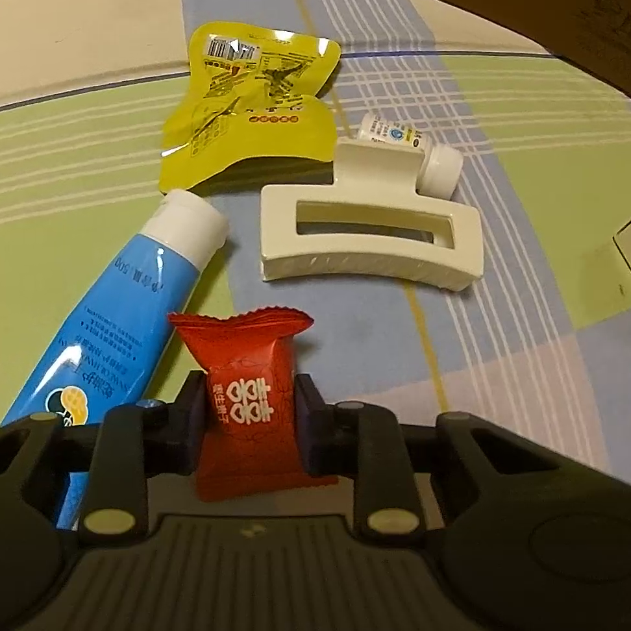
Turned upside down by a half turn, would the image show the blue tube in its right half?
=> Yes.
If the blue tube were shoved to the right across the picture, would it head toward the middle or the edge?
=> The middle.
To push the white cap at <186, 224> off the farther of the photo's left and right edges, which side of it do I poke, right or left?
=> Left.
